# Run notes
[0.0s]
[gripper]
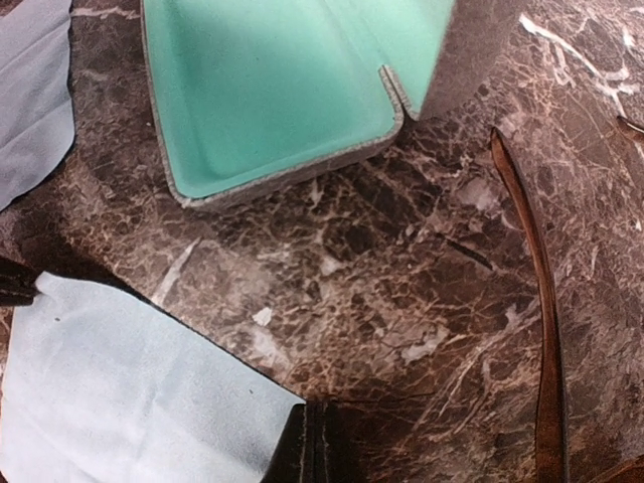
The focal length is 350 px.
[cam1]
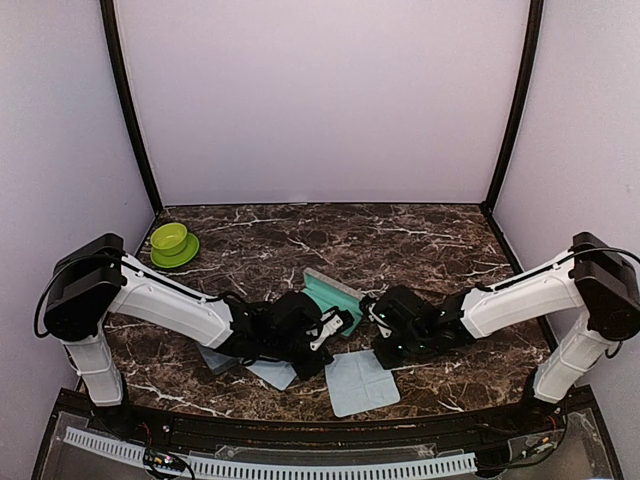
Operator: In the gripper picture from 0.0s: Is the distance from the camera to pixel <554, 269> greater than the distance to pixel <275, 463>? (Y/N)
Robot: Y
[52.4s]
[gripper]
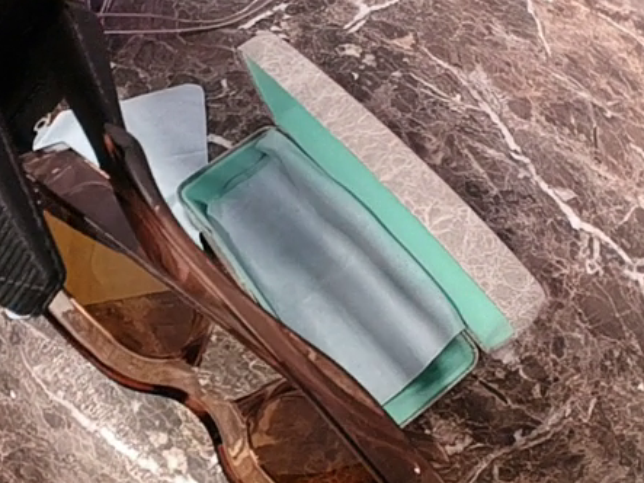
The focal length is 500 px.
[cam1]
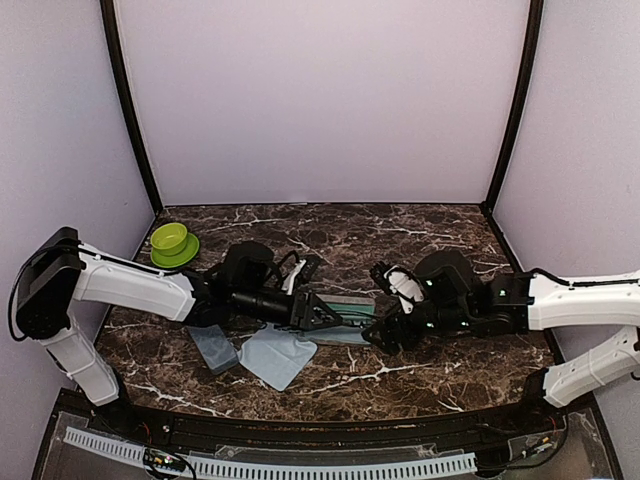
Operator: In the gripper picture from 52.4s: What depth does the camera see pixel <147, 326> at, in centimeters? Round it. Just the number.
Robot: 10
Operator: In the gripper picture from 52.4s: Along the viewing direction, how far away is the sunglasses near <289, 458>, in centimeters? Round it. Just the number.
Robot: 11
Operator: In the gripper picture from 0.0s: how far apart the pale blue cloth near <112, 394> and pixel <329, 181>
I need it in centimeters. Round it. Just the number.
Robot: 10
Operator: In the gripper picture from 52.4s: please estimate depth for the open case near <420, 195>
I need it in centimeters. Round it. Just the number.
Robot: 16
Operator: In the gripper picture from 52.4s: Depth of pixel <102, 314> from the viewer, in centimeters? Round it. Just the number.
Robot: 10
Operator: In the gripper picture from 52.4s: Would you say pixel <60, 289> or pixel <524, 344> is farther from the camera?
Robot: pixel <524, 344>
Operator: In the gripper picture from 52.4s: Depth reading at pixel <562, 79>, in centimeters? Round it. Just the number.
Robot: 28
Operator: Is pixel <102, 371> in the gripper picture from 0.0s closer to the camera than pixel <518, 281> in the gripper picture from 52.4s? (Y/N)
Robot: Y
